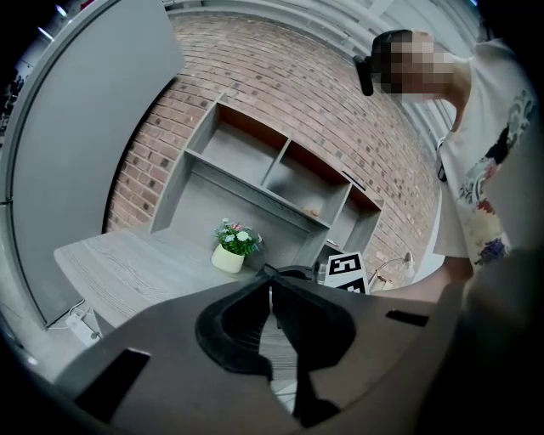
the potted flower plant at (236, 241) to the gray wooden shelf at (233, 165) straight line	32.0 cm
